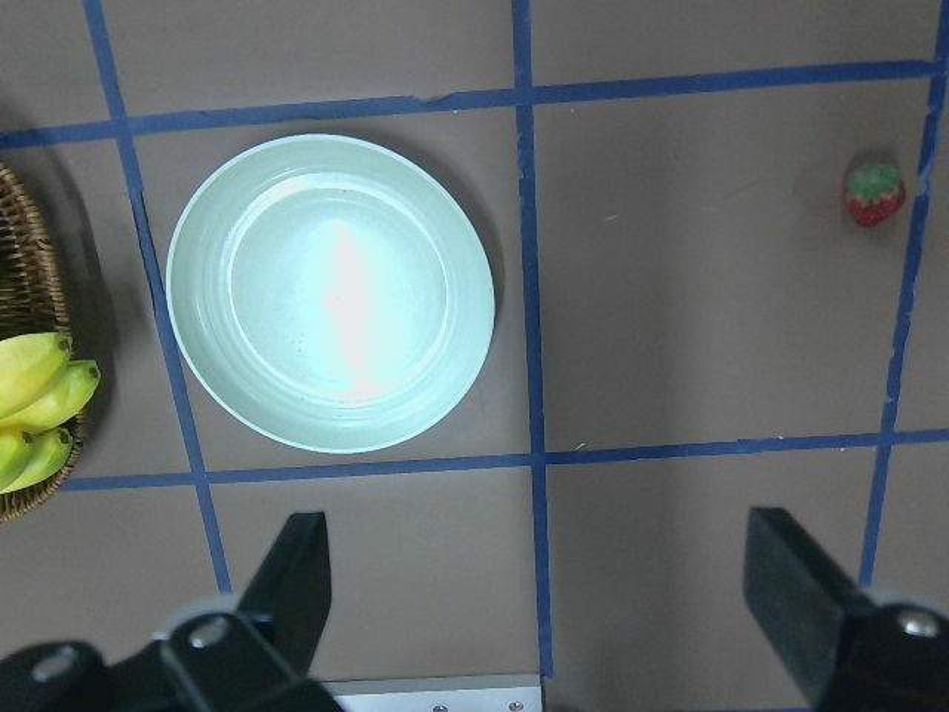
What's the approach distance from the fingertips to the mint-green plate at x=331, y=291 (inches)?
11.1 in.
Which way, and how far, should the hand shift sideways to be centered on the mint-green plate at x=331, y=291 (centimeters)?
I'd say 11.5 cm to the left.
